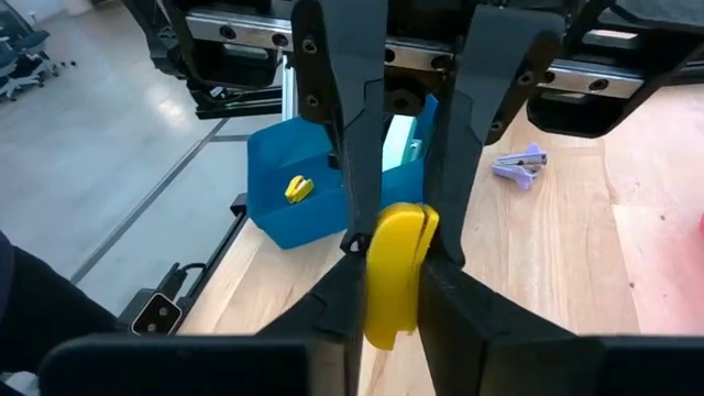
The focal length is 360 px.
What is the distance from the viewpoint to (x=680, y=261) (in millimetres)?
296

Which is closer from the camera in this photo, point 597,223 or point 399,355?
point 399,355

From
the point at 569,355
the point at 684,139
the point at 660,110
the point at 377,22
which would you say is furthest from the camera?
the point at 660,110

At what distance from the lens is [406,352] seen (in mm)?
303

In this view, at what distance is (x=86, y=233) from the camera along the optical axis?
2.049 metres

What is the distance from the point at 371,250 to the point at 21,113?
5316 millimetres

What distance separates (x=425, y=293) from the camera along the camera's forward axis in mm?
90

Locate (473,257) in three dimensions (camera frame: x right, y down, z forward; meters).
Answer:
(0.119, 0.057, 0.351)

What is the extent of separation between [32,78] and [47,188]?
2339 millimetres

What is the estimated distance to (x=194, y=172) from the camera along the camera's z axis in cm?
224.1

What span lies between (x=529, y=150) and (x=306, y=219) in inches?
10.31

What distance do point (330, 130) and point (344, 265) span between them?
7.6cm

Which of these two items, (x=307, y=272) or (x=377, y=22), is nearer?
(x=377, y=22)

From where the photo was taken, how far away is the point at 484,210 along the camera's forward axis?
38.8cm

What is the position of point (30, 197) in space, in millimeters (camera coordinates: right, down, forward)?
(-2319, -21, 2536)

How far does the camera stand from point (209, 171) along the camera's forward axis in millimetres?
2208

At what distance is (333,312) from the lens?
65 mm
